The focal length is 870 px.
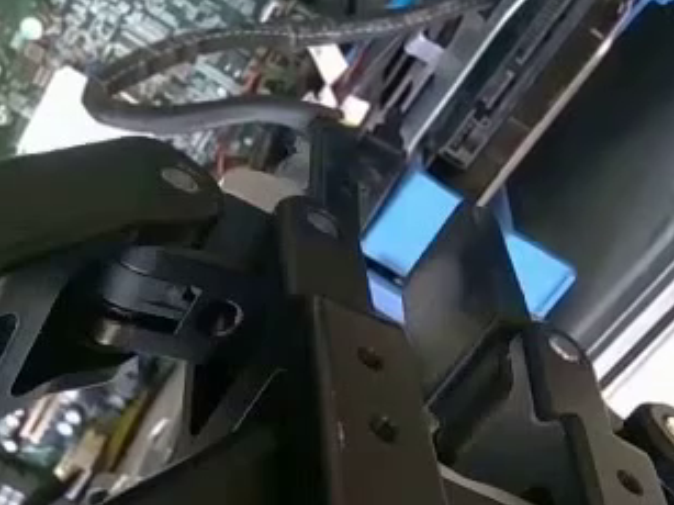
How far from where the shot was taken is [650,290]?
216 mm

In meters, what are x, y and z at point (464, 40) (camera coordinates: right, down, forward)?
(0.034, -0.056, 0.228)

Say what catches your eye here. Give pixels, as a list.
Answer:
- sleeved black disk wire (240, 115)

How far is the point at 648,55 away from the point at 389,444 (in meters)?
0.247

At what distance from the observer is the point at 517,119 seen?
8.14 inches

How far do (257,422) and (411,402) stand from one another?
16mm

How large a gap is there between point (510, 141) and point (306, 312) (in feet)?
0.413

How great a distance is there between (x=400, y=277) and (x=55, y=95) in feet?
0.617

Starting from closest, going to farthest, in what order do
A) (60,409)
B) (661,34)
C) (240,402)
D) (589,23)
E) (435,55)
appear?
1. (240,402)
2. (589,23)
3. (435,55)
4. (661,34)
5. (60,409)

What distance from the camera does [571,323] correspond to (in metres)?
0.242

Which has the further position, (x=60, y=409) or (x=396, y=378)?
(x=60, y=409)

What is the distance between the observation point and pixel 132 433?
0.416 m

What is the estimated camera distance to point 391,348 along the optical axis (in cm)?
9.7

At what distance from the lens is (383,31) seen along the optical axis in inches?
8.27

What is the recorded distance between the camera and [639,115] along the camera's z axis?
0.275 meters

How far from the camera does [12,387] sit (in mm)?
104

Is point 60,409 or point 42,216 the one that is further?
point 60,409

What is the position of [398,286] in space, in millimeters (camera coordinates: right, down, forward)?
(16, 9, 222)
